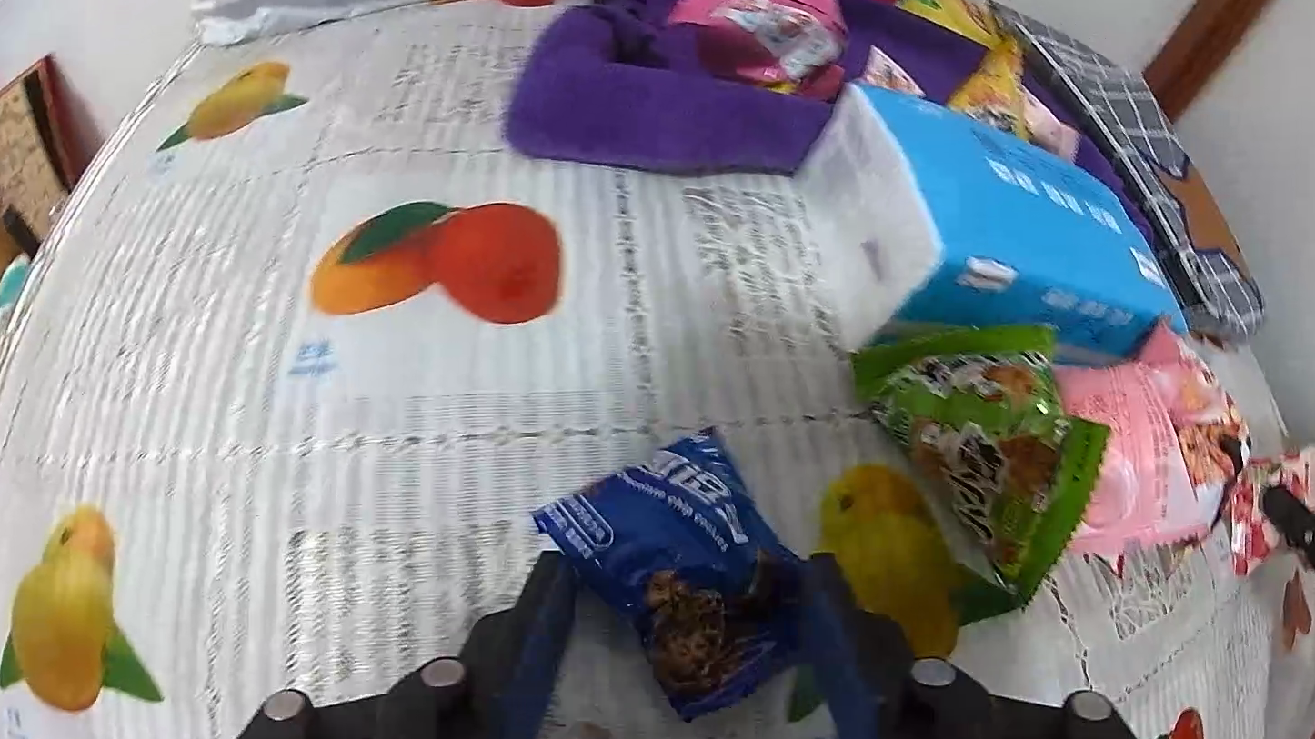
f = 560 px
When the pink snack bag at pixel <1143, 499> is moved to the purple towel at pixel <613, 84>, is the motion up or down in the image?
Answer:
Up
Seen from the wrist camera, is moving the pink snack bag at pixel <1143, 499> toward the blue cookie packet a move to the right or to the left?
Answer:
Left
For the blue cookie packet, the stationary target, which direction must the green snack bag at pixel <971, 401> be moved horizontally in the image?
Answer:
Left
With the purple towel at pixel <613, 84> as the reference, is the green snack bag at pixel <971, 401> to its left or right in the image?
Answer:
Right
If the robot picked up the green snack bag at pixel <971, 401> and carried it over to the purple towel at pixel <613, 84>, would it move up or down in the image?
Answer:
Up
